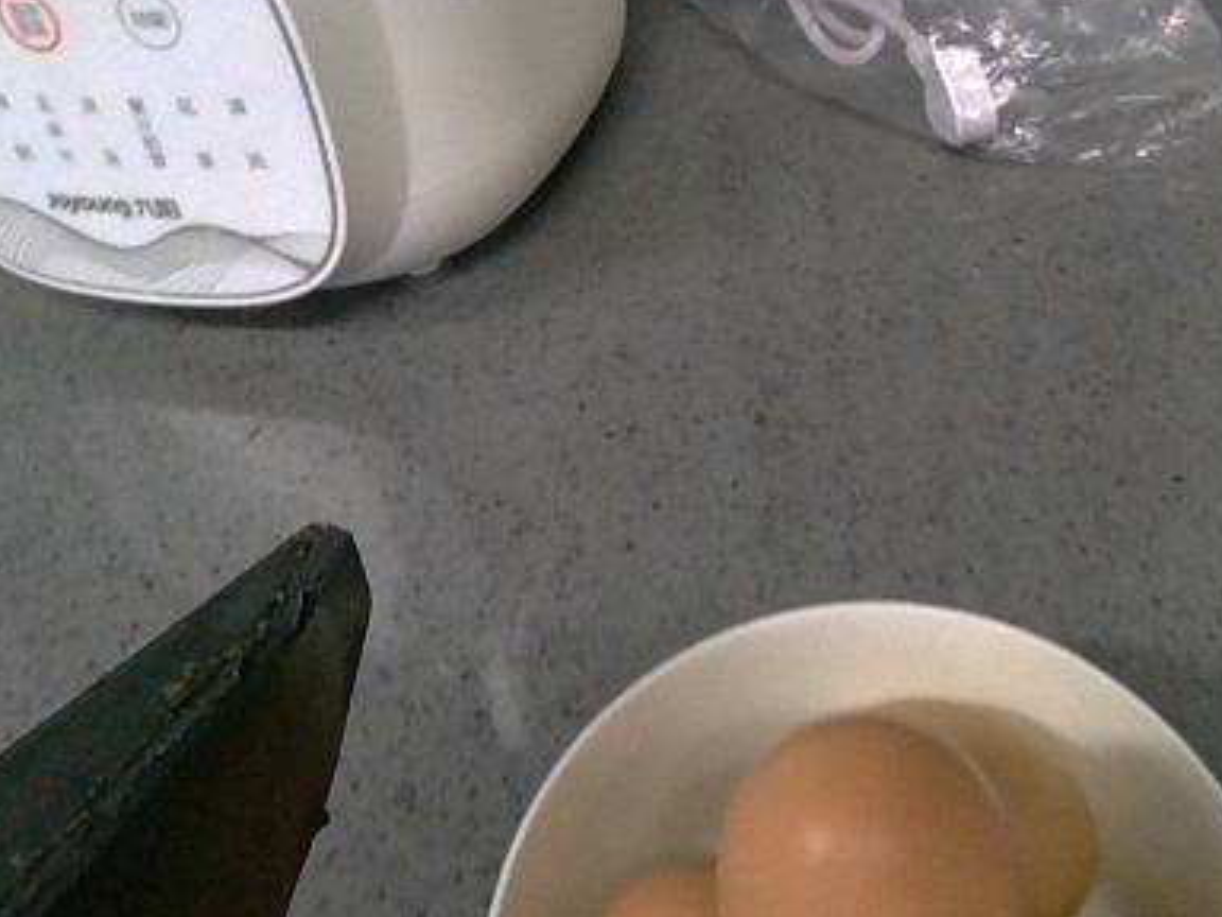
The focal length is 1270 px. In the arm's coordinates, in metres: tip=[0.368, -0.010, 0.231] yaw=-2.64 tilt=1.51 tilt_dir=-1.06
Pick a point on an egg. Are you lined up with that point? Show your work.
Egg: pixel (867, 877)
Going straight down, the gripper lands: below the image
Error right in the image: about -0.004 m
Error up in the image: about 0.022 m
Image right, in the arm's axes = (cos(yaw), sin(yaw)) = (cos(-2.64), sin(-2.64)) = (-0.877, -0.481)
Image up, in the arm's axes = (-sin(yaw), cos(yaw)) = (0.481, -0.877)
Move = error right * image right + error up * image up = -0.004 * (-0.877, -0.481) + 0.022 * (0.481, -0.877) = (0.014, -0.017) m
New position = tip + move = (0.368, -0.010) + (0.014, -0.017) = (0.382, -0.027) m
Length of the move = sqrt(0.014^2 + (-0.017)^2) = 0.022 m
Lined up (within 0.02 m)? 0.022 >= 0.02, so no
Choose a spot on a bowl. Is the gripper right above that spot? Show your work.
Bowl: pixel (663, 698)
Going straight down, the gripper lands: below the image
Error right in the image: about -0.040 m
Error up in the image: about 0.075 m
Image right, in the arm's axes = (cos(yaw), sin(yaw)) = (cos(-2.64), sin(-2.64)) = (-0.877, -0.481)
Image up, in the arm's axes = (-sin(yaw), cos(yaw)) = (0.481, -0.877)
Move = error right * image right + error up * image up = -0.040 * (-0.877, -0.481) + 0.075 * (0.481, -0.877) = (0.071, -0.047) m
New position = tip + move = (0.368, -0.010) + (0.071, -0.047) = (0.439, -0.057) m
Length of the move = sqrt(0.071^2 + (-0.047)^2) = 0.085 m
Lined up (within 0.02 m)? 0.085 >= 0.02, so no
